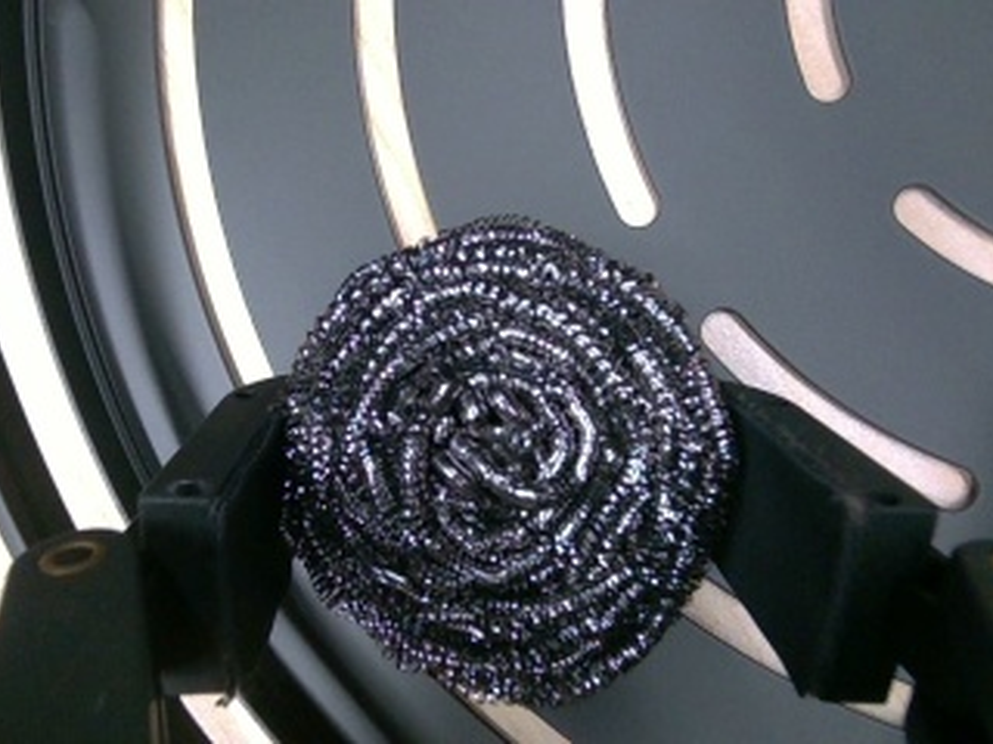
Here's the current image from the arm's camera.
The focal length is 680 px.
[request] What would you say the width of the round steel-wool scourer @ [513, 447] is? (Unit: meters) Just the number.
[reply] 0.055
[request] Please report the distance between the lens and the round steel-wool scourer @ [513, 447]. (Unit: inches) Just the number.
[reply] 3.1
